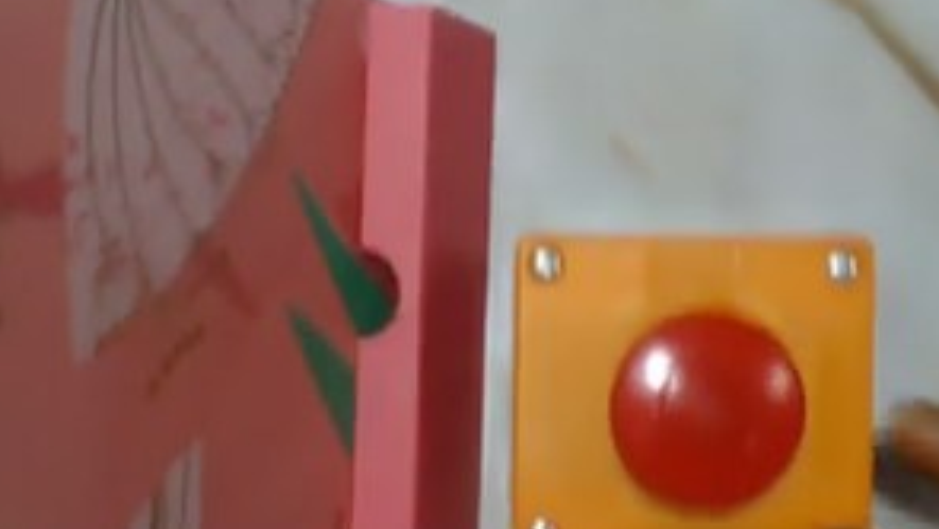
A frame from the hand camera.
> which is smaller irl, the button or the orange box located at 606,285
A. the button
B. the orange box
A
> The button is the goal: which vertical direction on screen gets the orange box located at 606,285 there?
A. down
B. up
A
